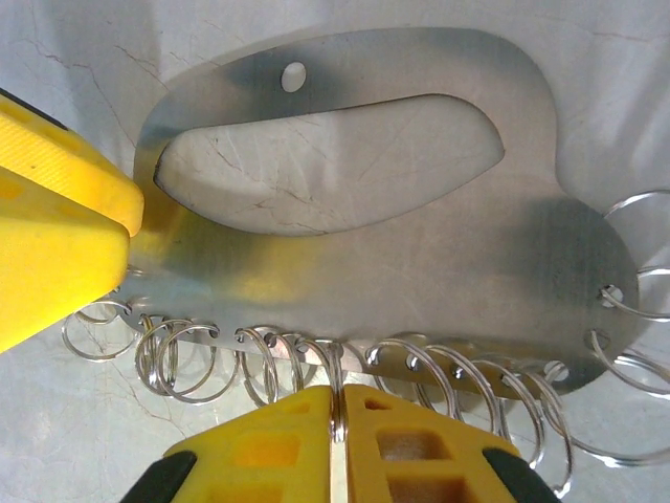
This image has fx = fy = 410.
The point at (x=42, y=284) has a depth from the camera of 0.079 m.
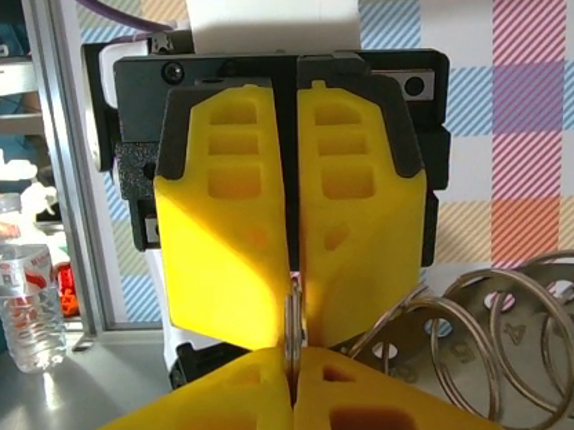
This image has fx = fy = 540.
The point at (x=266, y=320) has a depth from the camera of 0.092 m.
